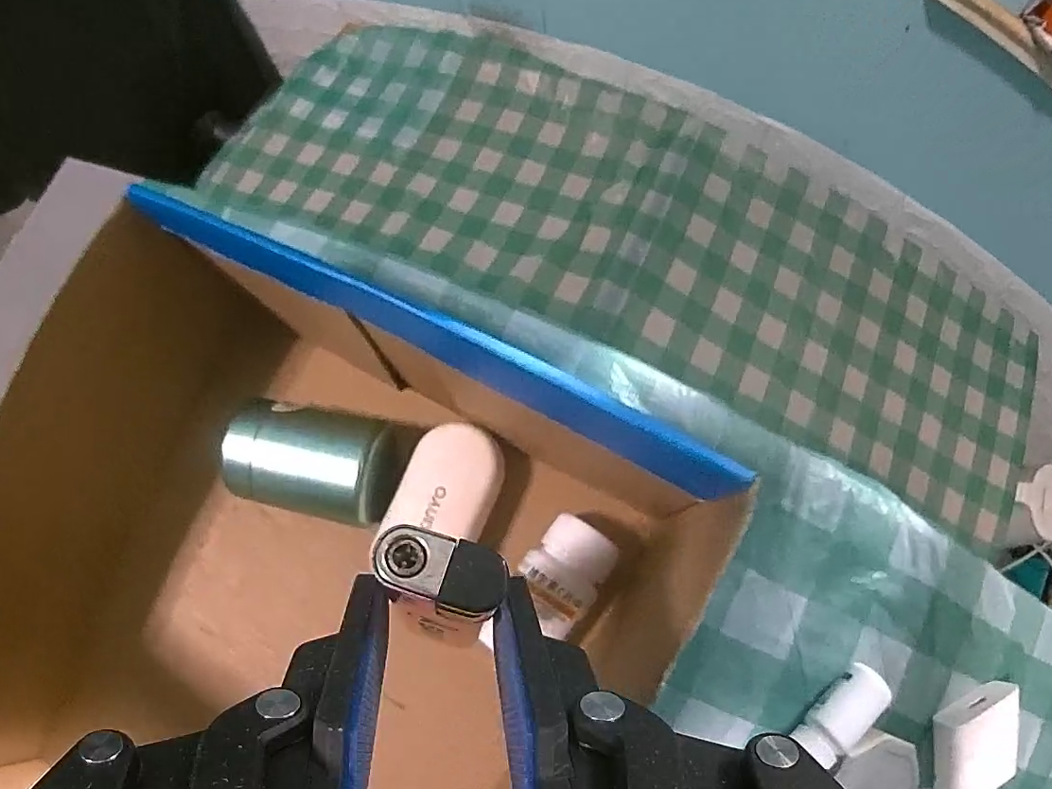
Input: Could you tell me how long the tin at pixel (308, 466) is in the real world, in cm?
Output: 7.4cm
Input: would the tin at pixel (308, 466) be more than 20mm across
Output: yes
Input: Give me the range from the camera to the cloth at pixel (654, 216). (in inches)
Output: 23.4in
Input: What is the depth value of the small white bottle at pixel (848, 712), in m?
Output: 0.178m
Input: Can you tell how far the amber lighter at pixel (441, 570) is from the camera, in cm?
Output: 11.3cm
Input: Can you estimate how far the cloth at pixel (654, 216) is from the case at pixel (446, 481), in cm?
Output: 52.3cm
